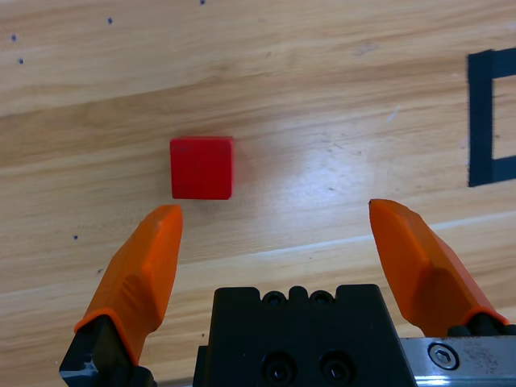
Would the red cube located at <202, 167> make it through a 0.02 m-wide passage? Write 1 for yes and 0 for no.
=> 0
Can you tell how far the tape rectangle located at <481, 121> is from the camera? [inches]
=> 9.7 in, roughly.
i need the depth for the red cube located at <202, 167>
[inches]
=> Depth: 8.2 in.
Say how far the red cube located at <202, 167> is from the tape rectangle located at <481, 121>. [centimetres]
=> Around 22.0 cm.
